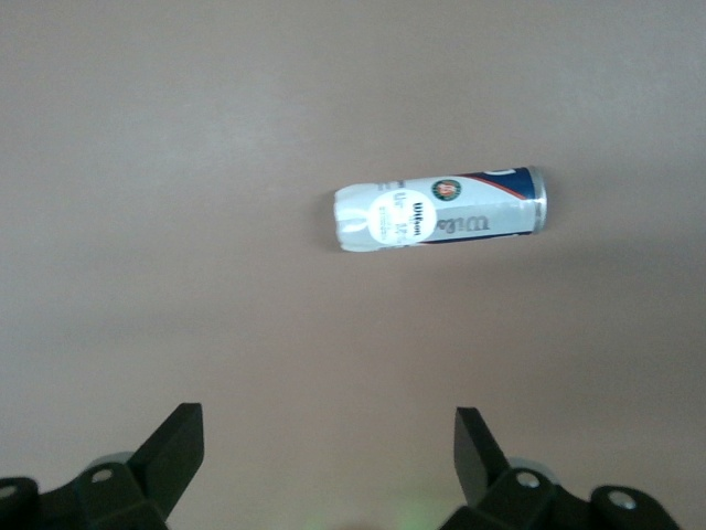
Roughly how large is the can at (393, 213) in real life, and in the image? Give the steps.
Physical span ≈ 26.3 cm
Edges: (312, 223), (546, 197)
Span in pixels = √((546 − 312)² + (223 − 197)²) = 235 px
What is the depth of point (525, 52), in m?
0.46
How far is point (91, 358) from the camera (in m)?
0.59
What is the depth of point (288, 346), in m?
0.57
